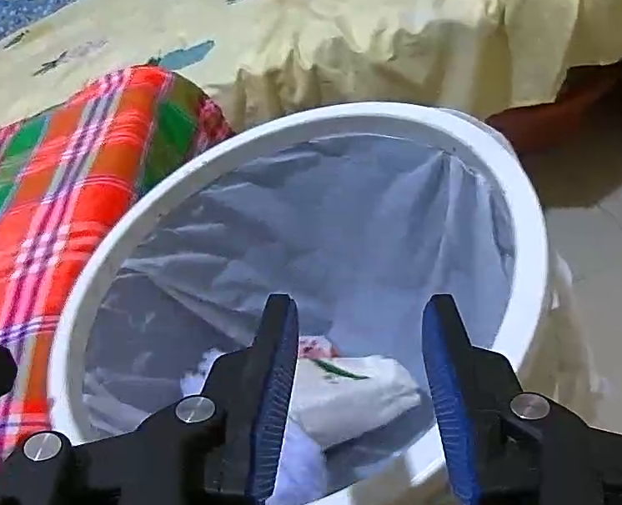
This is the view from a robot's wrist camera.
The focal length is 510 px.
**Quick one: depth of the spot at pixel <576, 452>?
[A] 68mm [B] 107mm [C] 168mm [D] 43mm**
[A] 68mm

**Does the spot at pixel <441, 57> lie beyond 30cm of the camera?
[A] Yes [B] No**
[A] Yes

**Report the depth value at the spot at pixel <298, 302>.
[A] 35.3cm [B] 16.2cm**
[A] 35.3cm

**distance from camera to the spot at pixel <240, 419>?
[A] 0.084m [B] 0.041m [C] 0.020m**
[A] 0.084m

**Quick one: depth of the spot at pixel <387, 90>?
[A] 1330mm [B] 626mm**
[B] 626mm

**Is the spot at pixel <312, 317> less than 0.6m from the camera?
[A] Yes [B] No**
[A] Yes

